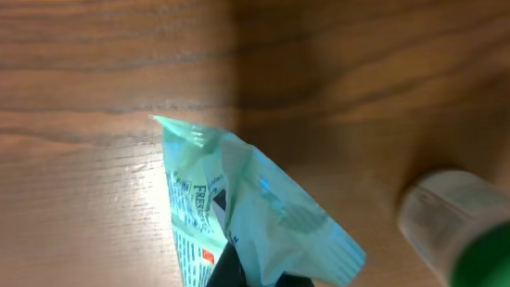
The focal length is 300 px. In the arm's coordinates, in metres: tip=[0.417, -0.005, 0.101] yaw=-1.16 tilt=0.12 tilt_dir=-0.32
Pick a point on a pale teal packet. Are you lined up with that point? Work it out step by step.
Pale teal packet: at (253, 207)
Going straight down, the gripper lands at: (241, 147)
Offset right in the picture ≈ 0.000 m
Offset up in the picture ≈ 0.024 m, ignoring height (the point only appears below the landing spot because of the viewpoint)
Picture right, in the arm's axes = (cos(yaw), sin(yaw)) = (cos(-1.16), sin(-1.16)) = (0.399, -0.917)
Picture up, in the arm's axes = (-sin(yaw), cos(yaw)) = (0.917, 0.399)
Move = offset right · picture right + offset up · picture up = 0.000 · (0.399, -0.917) + 0.024 · (0.917, 0.399) = (0.022, 0.010) m
Target = tip + move = (0.417, -0.005) + (0.022, 0.010) = (0.439, 0.005) m
Distance to move = √(0.022² + 0.010²) = 0.024 m
Lined up (within 0.02 m)? 0.024 ≥ 0.02, so no
